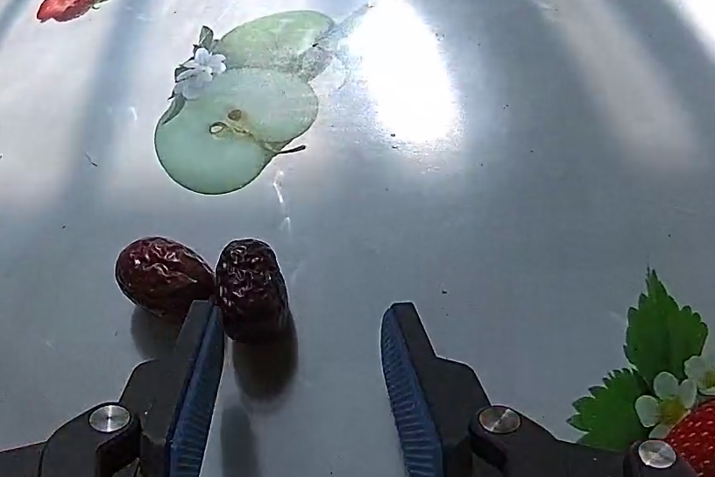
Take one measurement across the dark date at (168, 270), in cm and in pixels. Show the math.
True span: about 2.1 cm
Edges: (145, 309), (184, 245)
Span in pixels = sqrt((184 - 145)^2 + (309 - 245)^2) = 75 px
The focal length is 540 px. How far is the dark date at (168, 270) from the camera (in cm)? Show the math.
Distance = focal length * true span / span in pixels = 540 * 2.1 / 75 = 15.1 cm
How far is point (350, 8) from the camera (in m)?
0.210
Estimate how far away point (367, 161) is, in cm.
16.2
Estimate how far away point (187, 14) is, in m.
0.239
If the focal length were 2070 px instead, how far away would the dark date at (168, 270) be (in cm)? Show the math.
Distance = focal length * true span / span in pixels = 2070 * 2.1 / 75 = 58.0 cm
